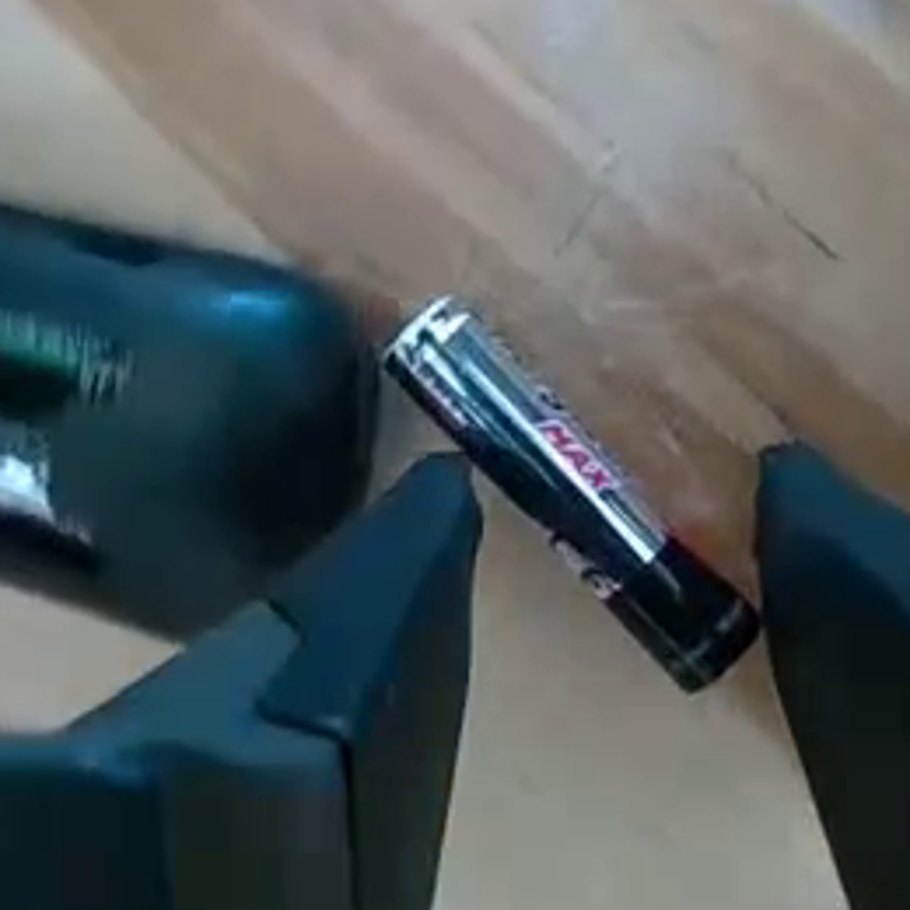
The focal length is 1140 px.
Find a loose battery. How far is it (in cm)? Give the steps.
Position in the image: (572, 491)
Endpoints: (408, 316), (733, 664)
Apparent span = √((733 - 408)² + (664 - 316)²) = 476 px
Actual span ≈ 3.9 cm
Depth = focal length · actual span / apparent span = 1140 · 3.9 / 476 = 9.3 cm
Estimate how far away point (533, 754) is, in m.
0.10
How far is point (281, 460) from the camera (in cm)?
9.5
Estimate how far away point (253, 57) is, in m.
0.10
